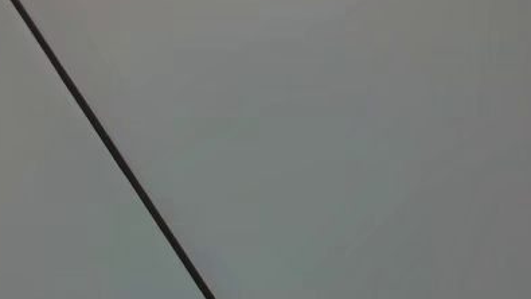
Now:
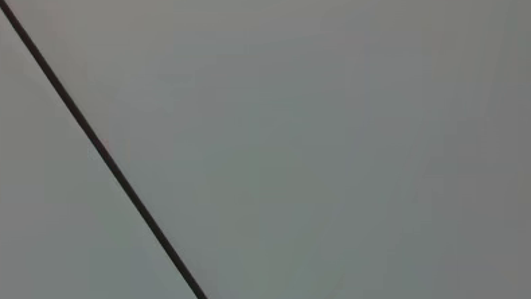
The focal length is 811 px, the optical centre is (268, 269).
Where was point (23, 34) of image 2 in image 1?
[68, 80]
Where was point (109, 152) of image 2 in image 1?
[148, 194]
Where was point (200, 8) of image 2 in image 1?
[238, 55]
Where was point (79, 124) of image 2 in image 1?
[120, 167]
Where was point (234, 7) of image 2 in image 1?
[270, 54]
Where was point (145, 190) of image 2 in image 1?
[182, 231]
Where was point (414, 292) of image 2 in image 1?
out of view
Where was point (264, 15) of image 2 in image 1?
[299, 62]
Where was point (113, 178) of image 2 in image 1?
[151, 219]
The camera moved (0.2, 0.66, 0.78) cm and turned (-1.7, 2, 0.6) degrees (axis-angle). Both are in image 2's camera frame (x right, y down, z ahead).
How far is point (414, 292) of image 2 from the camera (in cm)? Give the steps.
Match in image 1: out of view, so can't triangulate
Depth by eye ~ 33.8 cm
